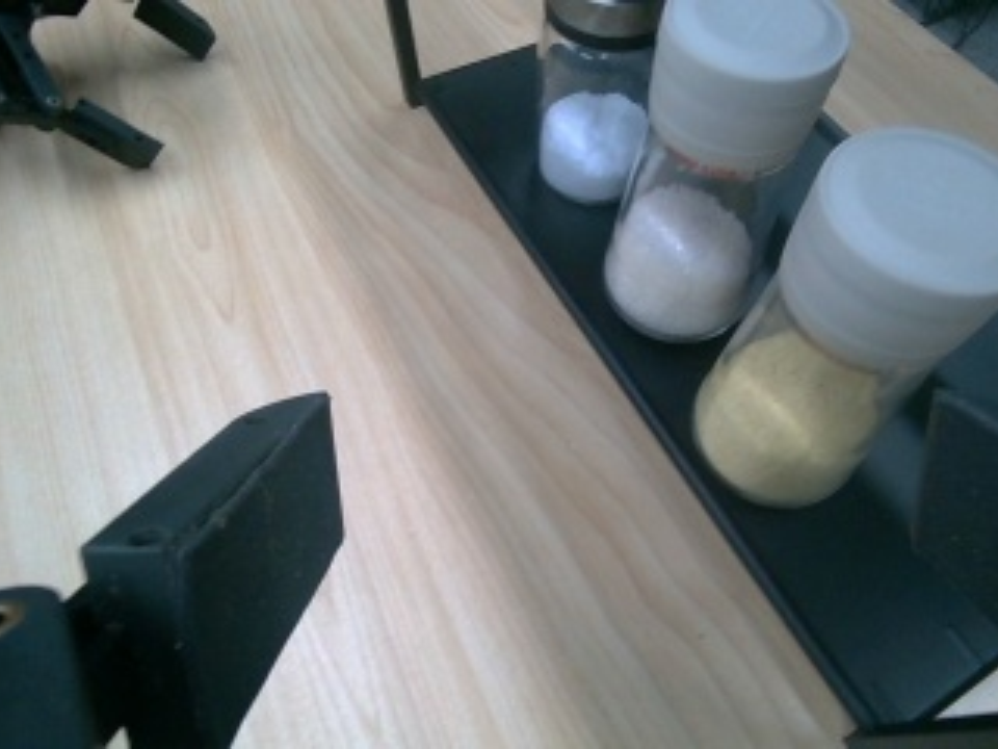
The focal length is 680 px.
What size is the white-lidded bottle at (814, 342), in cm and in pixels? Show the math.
Real size ≈ 13.4 cm
Opposite edges: (708, 460), (988, 153)
Size in pixels = √((988 − 708)² + (460 − 153)²) = 416 px
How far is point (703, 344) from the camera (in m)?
0.296
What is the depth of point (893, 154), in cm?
17.3
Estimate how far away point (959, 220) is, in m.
0.163
